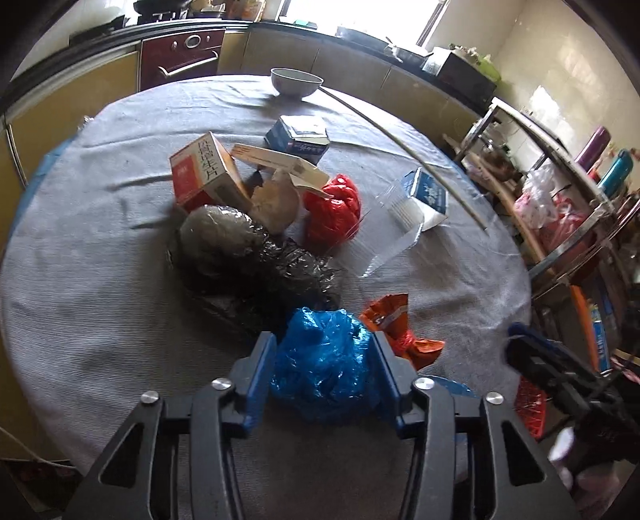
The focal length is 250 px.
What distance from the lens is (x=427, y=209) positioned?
0.27 metres

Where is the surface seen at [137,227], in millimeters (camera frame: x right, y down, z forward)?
(-165, -43, 175)

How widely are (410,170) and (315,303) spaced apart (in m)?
0.35

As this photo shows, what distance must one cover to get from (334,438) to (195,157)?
0.24 metres

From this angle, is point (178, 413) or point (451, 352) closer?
point (178, 413)

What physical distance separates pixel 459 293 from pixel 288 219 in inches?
8.33

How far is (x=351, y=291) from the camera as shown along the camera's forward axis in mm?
210

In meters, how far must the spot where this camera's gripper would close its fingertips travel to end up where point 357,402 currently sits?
0.04

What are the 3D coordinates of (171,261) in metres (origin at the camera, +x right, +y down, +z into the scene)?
(-0.101, -0.009, 0.146)

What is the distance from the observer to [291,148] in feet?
0.85

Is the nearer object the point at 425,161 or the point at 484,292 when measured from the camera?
the point at 484,292

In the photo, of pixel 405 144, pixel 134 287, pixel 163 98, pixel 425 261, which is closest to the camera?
pixel 134 287

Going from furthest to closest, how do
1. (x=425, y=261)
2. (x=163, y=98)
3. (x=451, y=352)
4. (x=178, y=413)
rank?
(x=163, y=98) > (x=425, y=261) > (x=451, y=352) > (x=178, y=413)

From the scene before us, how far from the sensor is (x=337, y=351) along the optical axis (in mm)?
121

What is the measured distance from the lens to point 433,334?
0.21 meters

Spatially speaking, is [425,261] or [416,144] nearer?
[425,261]

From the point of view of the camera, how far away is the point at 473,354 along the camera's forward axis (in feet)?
0.71

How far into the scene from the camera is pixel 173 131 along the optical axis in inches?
10.36

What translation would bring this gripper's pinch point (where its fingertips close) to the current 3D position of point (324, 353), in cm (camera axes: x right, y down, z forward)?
(0.3, 0.5, -1.0)

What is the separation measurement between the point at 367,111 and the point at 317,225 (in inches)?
20.45

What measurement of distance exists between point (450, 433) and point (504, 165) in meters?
1.09

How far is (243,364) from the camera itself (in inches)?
3.52

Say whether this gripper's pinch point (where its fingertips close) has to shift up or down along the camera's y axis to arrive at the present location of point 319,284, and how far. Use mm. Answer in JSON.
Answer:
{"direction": "up", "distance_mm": 28}

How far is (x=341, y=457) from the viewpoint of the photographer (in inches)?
5.29

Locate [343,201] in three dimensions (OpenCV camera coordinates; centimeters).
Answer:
(2.1, -6.4, 20.7)

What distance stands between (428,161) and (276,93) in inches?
14.55

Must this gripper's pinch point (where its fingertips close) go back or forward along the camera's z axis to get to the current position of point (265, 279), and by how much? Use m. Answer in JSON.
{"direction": "forward", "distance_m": 0.022}
